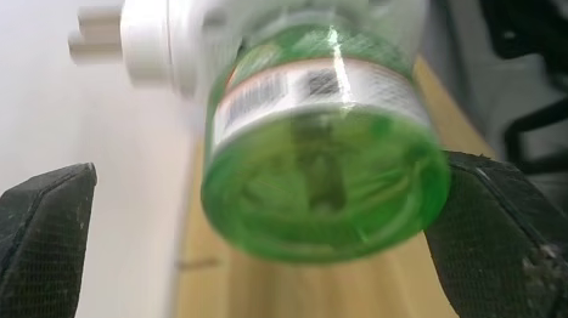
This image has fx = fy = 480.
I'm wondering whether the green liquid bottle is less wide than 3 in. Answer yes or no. Yes
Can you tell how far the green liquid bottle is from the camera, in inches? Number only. 3.2
